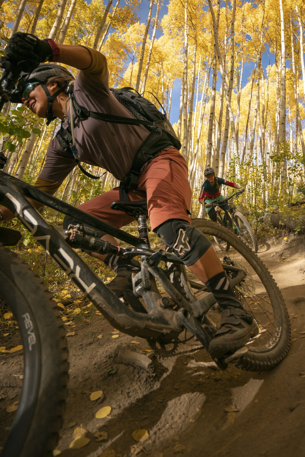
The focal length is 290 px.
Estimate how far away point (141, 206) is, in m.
1.281
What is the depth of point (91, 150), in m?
1.232
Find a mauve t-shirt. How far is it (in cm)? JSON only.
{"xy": [96, 135], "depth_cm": 118.1}
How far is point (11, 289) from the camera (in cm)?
78.1
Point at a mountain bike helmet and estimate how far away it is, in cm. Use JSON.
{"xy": [41, 78], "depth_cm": 123.8}
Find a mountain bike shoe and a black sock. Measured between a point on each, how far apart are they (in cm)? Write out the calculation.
Mountain bike shoe: pixel (232, 332), depth: about 106.8 cm
Black sock: pixel (222, 291), depth: about 115.4 cm
Offset across the image: about 13.6 cm
Depth offset = 115.4 - 106.8 = 8.6 cm
Total distance = sqrt(offset across the image^2 + depth offset^2) = sqrt(13.6^2 + 8.6^2) = 16.1 cm
